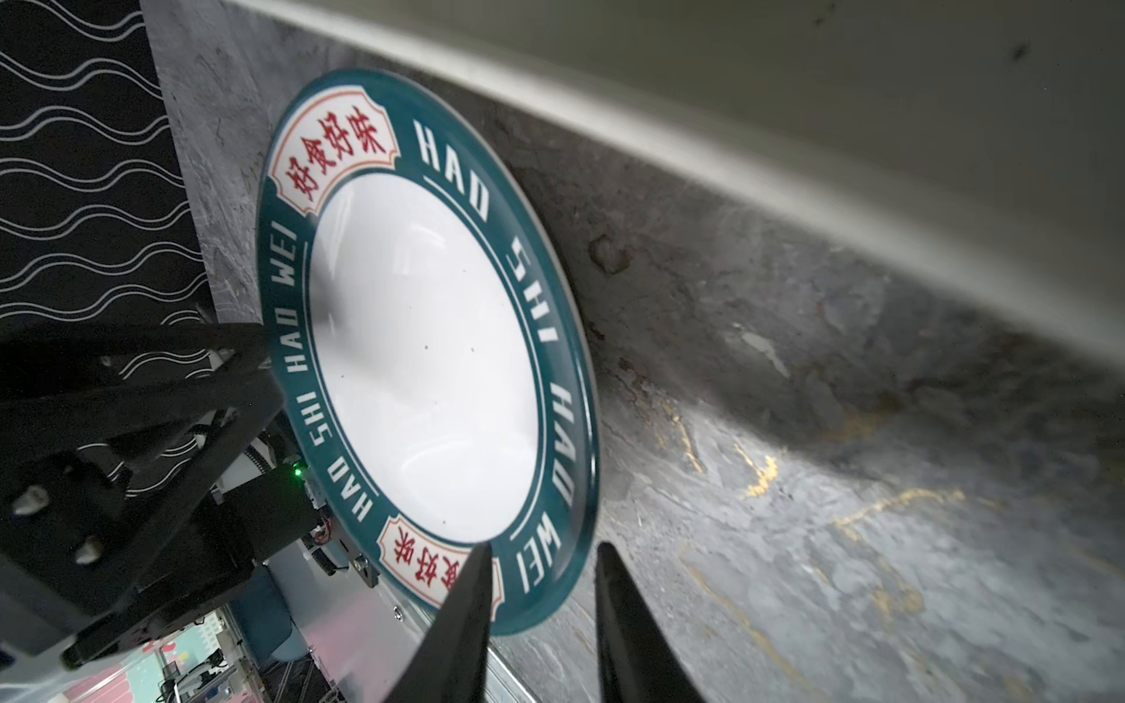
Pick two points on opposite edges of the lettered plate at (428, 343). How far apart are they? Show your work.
Physical size ≈ 16.3 cm
Edges: (327, 75), (529, 626)
Size in the image = √((529 - 327)² + (626 - 75)²) = 587 px
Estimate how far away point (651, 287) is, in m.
0.117
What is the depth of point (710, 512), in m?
0.125
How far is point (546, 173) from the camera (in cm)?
12.8
